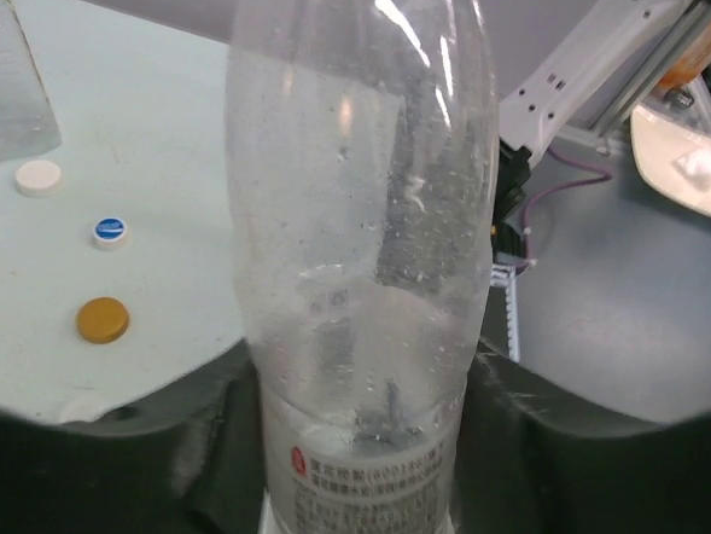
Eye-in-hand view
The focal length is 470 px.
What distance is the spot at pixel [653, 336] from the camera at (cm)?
54.8

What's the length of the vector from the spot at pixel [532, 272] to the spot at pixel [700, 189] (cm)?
38.2

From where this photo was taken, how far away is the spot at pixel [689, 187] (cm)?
70.8

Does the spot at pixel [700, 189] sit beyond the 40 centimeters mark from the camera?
Yes

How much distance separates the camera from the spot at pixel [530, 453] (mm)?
69

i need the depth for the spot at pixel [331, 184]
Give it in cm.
8.3

